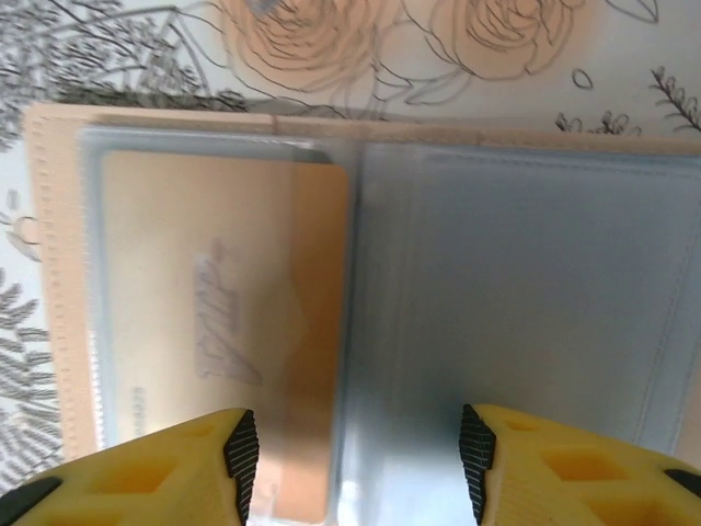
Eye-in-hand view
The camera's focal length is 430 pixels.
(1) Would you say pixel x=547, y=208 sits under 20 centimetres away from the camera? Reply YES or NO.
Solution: YES
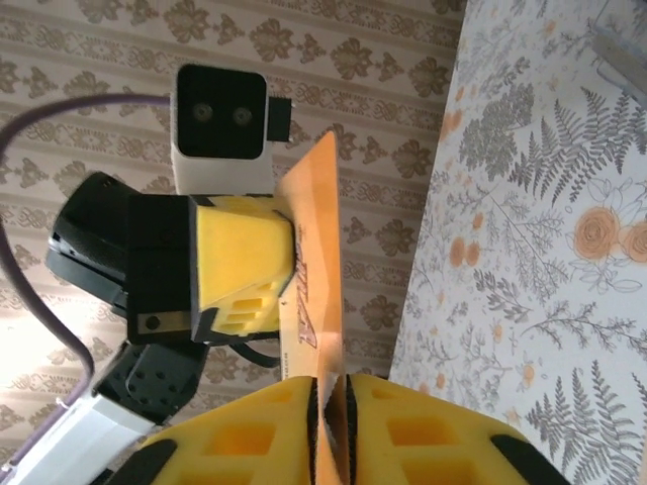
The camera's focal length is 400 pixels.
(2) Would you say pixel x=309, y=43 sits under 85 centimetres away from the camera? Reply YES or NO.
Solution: YES
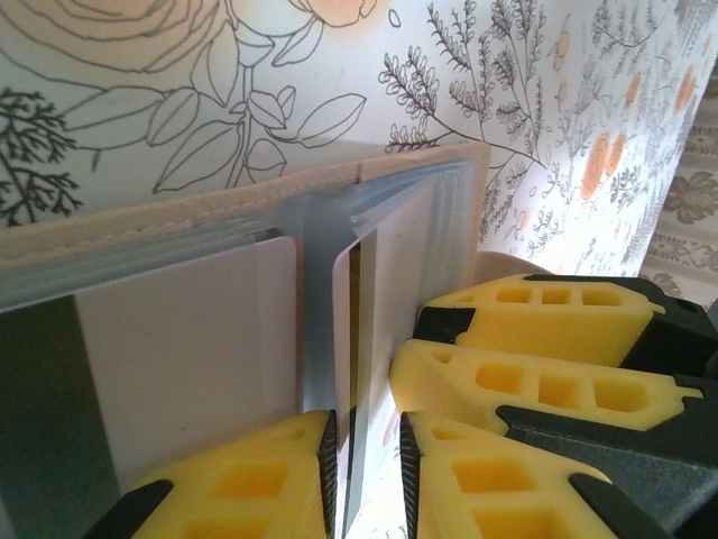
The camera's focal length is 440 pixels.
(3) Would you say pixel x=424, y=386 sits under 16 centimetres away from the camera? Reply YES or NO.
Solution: YES
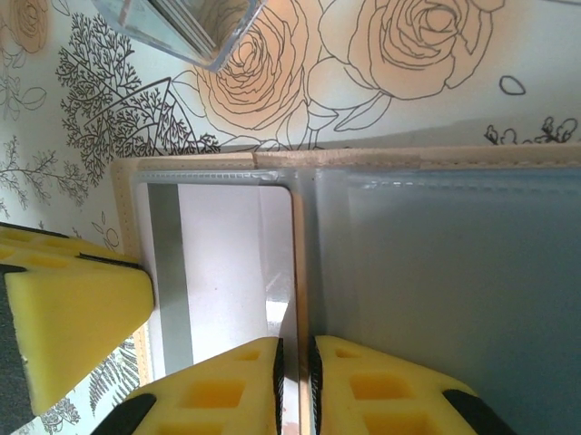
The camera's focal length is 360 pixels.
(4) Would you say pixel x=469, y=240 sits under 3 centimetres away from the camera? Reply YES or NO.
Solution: NO
